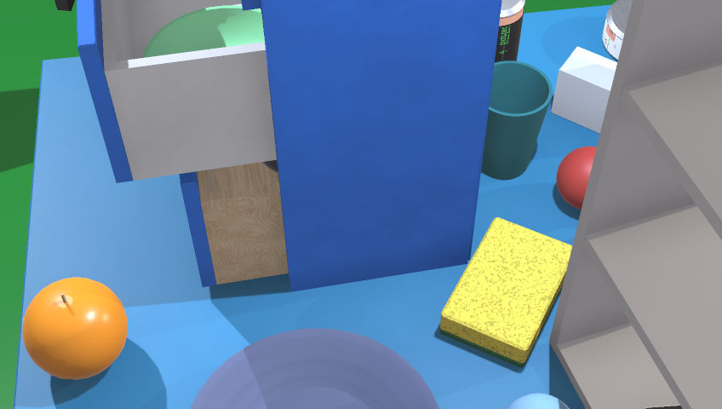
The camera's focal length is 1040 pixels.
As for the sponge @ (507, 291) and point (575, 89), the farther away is point (575, 89).
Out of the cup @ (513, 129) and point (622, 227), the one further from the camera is the cup @ (513, 129).
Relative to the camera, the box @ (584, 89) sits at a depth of 38.0 in.
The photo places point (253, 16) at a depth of 33.1 in.
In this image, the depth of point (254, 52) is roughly 27.0 in.
